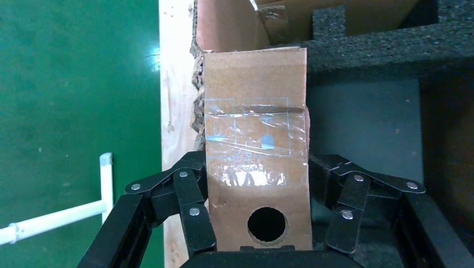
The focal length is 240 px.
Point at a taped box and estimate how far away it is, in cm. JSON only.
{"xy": [256, 100], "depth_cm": 13.0}
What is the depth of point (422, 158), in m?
0.371
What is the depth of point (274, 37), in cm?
41.7
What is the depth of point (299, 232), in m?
0.129
